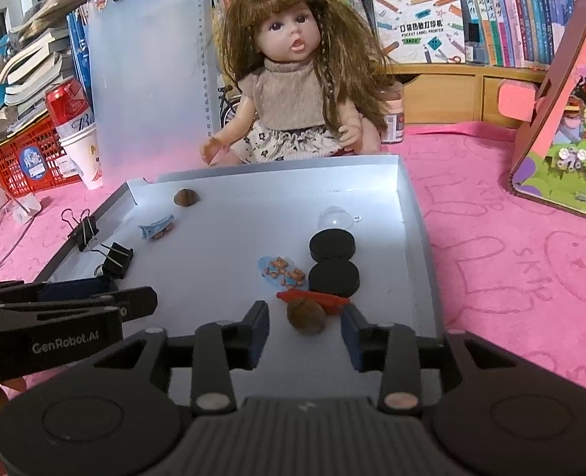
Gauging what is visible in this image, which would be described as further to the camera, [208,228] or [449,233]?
[208,228]

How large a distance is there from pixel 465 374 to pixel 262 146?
362 mm

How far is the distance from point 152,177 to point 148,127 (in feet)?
0.37

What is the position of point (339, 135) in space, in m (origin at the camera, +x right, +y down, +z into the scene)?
(0.052, -0.116, 0.348)

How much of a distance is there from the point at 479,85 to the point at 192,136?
382 millimetres

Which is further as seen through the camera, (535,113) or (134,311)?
(535,113)

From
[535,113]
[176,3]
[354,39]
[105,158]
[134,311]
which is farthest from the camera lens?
[105,158]

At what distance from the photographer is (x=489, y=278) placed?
0.19 m

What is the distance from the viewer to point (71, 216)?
1.251 ft

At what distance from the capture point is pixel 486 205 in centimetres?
24.6

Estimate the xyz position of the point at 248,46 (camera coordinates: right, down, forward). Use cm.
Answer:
(-5.0, -20.5, 30.0)

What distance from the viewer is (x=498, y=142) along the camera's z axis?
0.34 metres

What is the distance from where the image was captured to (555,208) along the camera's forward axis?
22.3cm

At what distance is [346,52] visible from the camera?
300 millimetres

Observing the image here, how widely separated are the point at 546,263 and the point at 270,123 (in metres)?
0.32

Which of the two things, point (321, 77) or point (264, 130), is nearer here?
point (321, 77)

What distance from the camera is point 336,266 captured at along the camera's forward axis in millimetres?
212

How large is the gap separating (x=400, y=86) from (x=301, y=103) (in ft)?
0.40

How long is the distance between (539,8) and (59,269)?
2.211 ft

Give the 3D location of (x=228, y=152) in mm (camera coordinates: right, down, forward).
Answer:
(-75, -98, 358)

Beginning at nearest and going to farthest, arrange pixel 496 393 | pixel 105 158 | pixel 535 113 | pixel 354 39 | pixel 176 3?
1. pixel 496 393
2. pixel 535 113
3. pixel 354 39
4. pixel 176 3
5. pixel 105 158

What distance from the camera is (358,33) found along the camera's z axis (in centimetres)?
29.4

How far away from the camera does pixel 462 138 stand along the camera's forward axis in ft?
1.18
